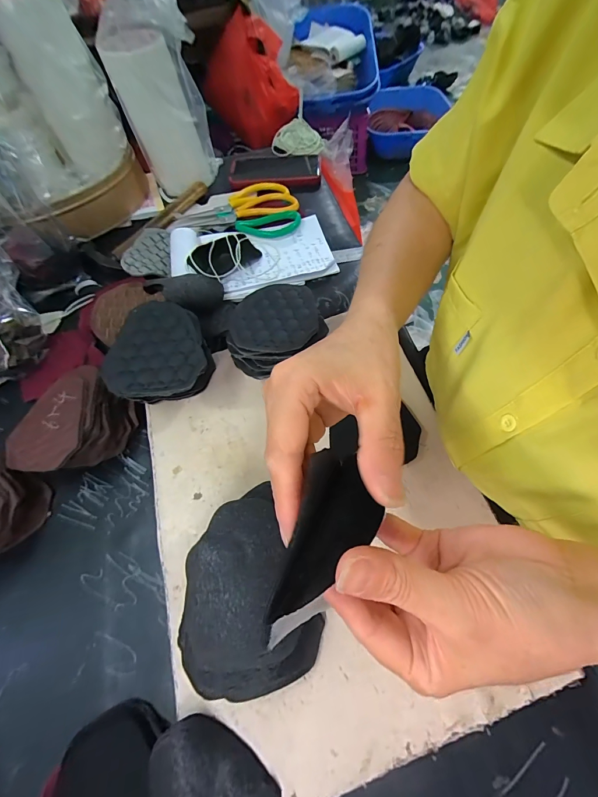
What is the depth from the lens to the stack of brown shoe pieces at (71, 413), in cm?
36.2
